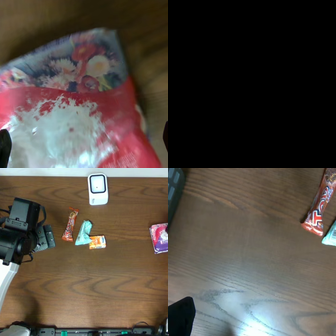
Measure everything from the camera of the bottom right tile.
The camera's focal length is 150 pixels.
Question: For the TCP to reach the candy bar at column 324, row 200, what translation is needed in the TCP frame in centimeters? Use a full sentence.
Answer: My fingers reach the candy bar at column 324, row 200 once I move 13 cm to the right, 3 cm up and 28 cm forward.

